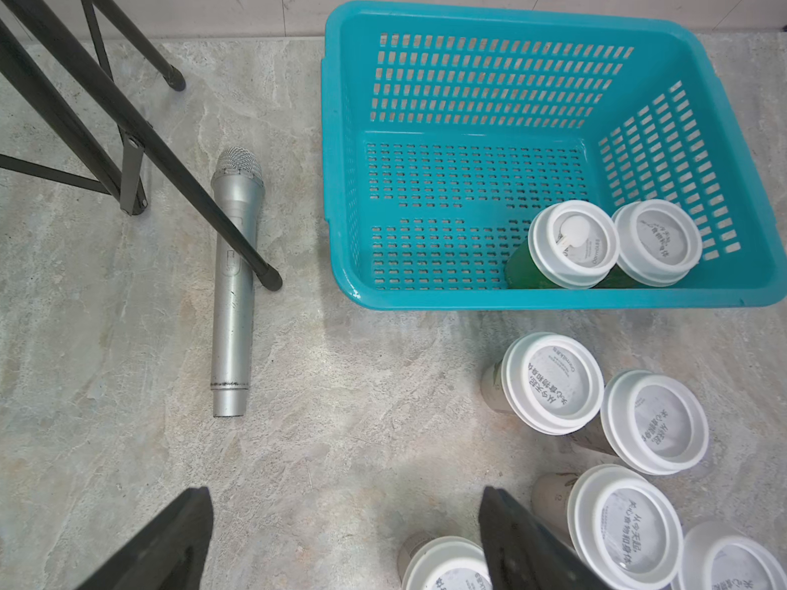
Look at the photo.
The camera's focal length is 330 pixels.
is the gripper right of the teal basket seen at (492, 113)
no

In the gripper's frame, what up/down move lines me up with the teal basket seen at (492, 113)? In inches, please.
Move 3.9in up.

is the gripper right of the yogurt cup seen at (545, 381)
no

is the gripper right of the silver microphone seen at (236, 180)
yes

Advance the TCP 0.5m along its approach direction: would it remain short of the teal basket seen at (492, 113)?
no

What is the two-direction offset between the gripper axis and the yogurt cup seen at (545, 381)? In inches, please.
The gripper should go 5.9in right and 2.9in down.

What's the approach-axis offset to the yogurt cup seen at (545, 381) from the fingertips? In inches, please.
The yogurt cup seen at (545, 381) is 5.6in ahead.

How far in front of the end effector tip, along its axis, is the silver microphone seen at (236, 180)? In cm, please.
I'd say 25.7cm.

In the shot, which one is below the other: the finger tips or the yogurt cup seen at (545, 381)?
In the shot, the finger tips are below the yogurt cup seen at (545, 381).

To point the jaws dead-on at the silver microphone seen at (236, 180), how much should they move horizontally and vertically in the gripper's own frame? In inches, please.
Move 4.0in left and 1.9in up.

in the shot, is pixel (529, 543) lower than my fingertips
Yes.

